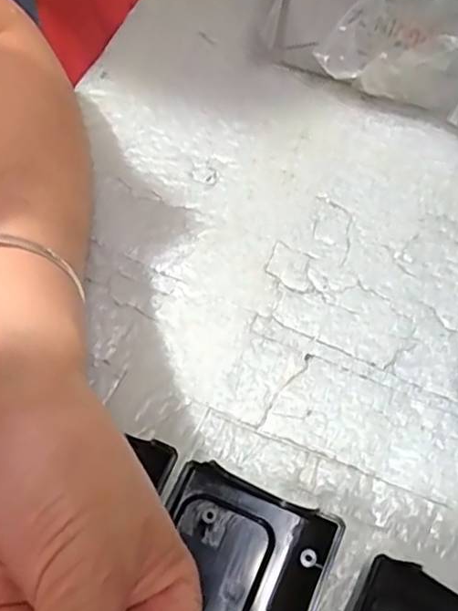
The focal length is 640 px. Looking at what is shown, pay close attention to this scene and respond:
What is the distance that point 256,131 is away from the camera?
13.71 inches

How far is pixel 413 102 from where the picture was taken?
356 mm

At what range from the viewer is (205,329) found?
298 mm

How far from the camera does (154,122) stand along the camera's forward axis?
347 millimetres

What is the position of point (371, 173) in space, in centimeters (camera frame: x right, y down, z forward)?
(7.7, -7.0, 34.2)

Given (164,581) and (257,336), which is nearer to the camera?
(164,581)

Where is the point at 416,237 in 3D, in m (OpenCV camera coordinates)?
(0.096, -0.034, 0.323)

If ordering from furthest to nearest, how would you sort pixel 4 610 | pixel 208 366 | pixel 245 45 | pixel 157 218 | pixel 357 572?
pixel 245 45
pixel 157 218
pixel 208 366
pixel 357 572
pixel 4 610

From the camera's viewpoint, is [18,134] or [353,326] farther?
[353,326]

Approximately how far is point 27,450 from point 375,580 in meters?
0.15

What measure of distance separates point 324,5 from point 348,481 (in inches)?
9.19

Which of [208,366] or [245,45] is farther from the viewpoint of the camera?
[245,45]

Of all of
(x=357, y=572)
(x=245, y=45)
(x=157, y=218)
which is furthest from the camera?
(x=245, y=45)

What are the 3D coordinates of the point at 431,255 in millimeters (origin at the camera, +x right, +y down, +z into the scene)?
(103, -25, 321)

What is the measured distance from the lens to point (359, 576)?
0.827 ft

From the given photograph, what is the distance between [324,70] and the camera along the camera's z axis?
13.99 inches

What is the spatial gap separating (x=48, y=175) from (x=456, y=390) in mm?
200

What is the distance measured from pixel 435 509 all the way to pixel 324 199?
0.16 metres

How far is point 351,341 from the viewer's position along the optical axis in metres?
0.30

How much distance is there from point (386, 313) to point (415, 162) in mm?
94

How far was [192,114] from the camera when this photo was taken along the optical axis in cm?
35.3

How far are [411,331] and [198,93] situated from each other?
177 mm

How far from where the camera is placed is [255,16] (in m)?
0.35
